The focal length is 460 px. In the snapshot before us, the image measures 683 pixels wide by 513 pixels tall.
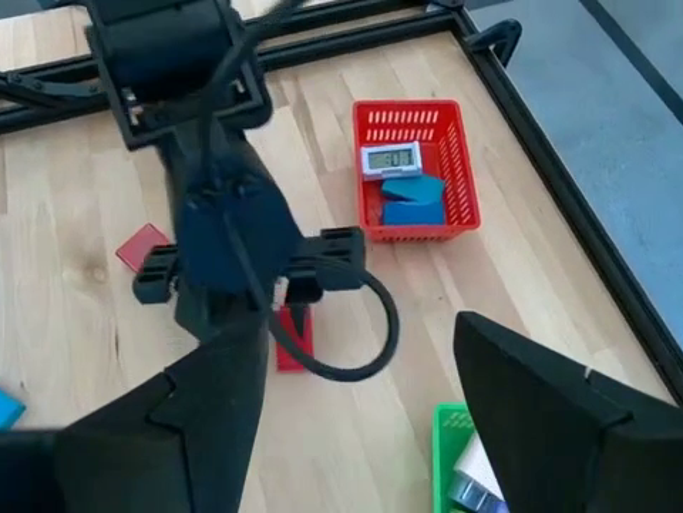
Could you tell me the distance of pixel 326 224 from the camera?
0.49 meters

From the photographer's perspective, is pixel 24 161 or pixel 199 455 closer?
pixel 199 455

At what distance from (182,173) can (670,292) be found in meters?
1.63

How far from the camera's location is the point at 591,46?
6.029ft

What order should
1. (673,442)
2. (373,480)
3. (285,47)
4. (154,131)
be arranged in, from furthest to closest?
(285,47)
(373,480)
(154,131)
(673,442)

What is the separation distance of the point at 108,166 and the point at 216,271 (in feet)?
1.12

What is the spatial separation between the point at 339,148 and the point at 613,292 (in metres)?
0.33

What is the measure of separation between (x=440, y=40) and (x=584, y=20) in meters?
1.68

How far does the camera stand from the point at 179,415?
6.0 centimetres

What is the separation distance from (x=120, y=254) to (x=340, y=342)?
230mm

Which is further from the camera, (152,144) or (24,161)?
(24,161)

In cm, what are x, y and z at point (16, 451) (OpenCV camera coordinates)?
(-2.5, 1.5, 3.4)

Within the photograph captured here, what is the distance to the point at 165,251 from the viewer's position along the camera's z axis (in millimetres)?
374

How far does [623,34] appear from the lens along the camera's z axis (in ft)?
6.14

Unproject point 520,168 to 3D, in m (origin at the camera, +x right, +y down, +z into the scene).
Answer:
(0.204, -0.100, 0.535)

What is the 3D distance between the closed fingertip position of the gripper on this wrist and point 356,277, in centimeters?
21.8

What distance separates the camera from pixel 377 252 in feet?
1.59

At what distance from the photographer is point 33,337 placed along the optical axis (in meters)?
0.43

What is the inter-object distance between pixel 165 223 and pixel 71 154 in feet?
0.48

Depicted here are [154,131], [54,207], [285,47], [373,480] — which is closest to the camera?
[154,131]

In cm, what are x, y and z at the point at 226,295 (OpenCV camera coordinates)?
(-7.0, 2.4, 28.1)

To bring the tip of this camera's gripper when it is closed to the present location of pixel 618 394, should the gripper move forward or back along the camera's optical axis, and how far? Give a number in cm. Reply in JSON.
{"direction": "back", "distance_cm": 4.2}

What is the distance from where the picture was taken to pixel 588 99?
1730mm

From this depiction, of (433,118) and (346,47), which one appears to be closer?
(433,118)

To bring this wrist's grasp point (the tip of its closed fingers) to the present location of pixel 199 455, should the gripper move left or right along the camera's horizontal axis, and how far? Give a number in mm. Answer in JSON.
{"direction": "left", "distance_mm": 26}

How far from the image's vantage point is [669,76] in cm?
179.3

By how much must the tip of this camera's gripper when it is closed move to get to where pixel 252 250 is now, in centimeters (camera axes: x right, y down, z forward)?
(-5.4, -2.1, 13.6)
